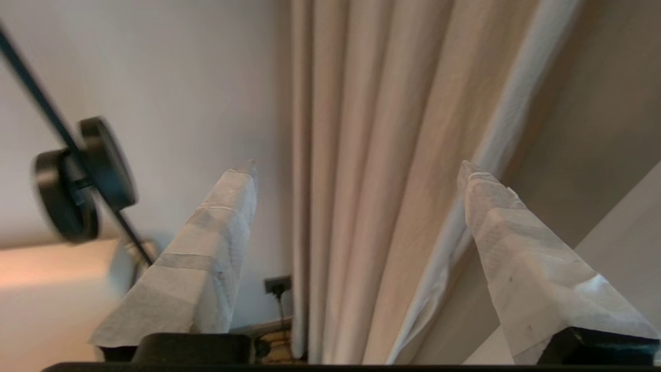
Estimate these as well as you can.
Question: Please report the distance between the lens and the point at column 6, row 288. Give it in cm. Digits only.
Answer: 64.6

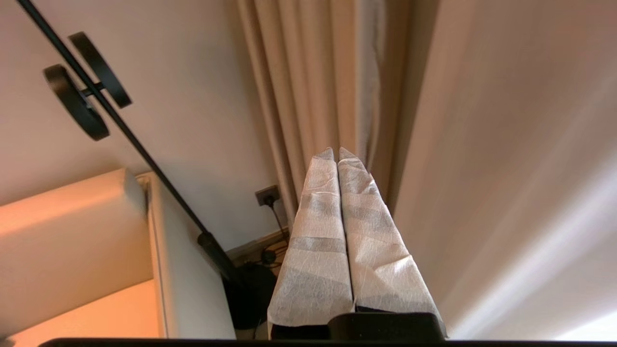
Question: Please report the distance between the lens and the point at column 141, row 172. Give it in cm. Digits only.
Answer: 90.7

